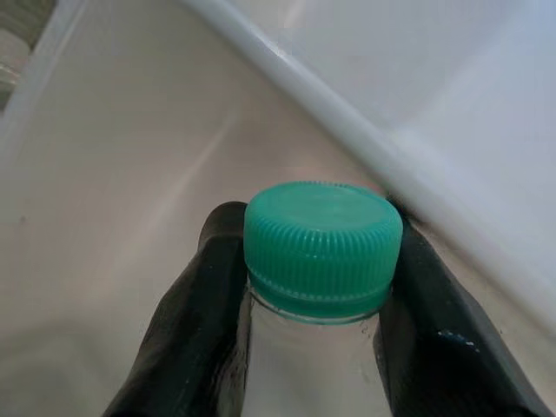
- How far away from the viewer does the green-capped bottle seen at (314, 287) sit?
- About 6.2 centimetres from the camera.
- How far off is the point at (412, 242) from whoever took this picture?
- The camera is 7.5 centimetres from the point at (412, 242).
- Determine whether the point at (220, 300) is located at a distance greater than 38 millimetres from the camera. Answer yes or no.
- Yes.
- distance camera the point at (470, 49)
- The camera is 12.8 centimetres from the point at (470, 49).
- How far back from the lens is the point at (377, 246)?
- Close to 6.3 centimetres.
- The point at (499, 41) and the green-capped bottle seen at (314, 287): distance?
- roughly 12.0 centimetres
